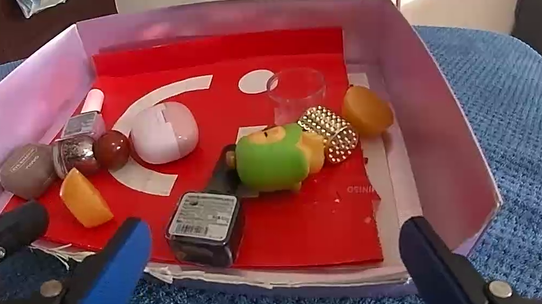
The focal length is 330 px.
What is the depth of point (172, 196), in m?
0.195
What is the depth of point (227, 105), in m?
0.265
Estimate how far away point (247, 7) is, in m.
0.276
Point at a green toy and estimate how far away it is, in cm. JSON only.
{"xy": [274, 158], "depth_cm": 16.6}
